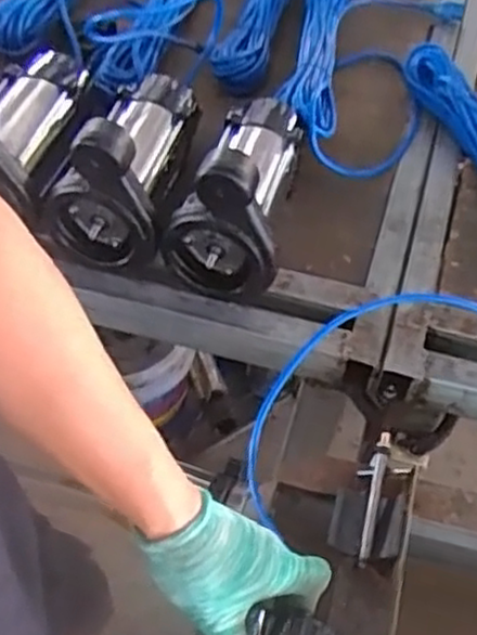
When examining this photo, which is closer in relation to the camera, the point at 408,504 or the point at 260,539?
the point at 260,539

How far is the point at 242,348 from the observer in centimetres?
84.6

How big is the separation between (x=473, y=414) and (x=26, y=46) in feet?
2.48

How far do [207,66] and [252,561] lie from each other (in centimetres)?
74.2

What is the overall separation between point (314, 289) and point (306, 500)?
0.25 meters

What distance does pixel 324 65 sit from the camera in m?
1.00

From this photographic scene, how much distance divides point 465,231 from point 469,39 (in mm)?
664

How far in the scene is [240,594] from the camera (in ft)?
1.65

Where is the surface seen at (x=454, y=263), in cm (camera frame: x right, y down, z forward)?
(24.9, -6.0, 89.6)

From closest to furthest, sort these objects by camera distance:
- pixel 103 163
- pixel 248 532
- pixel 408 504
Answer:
pixel 248 532
pixel 408 504
pixel 103 163

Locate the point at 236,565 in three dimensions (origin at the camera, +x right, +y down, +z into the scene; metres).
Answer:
(-0.001, 0.165, 0.498)

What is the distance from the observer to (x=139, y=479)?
473 mm

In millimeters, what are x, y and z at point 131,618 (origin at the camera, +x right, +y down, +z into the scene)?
(-199, 560, 1379)

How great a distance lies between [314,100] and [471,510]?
526 mm

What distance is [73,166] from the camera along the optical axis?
79.4 centimetres

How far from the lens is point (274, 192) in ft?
3.00

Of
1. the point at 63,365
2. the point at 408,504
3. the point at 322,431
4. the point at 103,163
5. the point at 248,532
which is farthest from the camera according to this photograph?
the point at 322,431

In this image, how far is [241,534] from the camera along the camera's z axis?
511 millimetres

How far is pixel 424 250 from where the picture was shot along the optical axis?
2.969 feet

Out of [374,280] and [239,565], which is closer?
[239,565]

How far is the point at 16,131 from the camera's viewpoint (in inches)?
38.31

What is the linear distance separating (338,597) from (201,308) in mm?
344

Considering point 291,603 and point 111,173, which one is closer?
point 291,603
